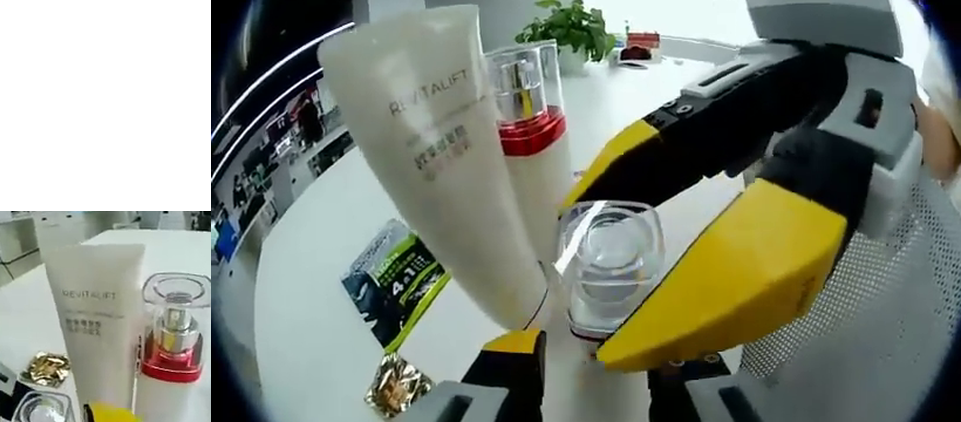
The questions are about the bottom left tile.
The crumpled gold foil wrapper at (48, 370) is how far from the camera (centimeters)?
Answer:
30.8 centimeters.
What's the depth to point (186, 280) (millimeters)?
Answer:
122 millimeters.
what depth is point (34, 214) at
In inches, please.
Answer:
112.2 inches.
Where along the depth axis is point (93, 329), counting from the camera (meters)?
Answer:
0.137 meters.
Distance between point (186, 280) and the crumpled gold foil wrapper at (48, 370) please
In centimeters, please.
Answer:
24.1 centimeters.
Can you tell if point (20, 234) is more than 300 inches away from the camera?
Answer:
No.
